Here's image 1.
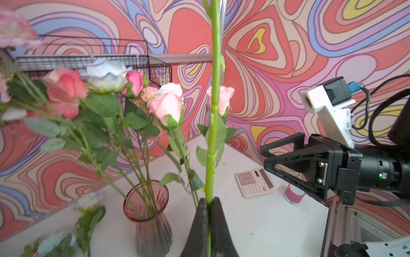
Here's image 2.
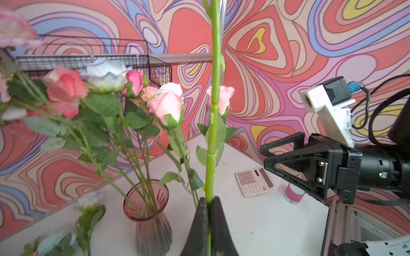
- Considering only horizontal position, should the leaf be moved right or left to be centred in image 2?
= right
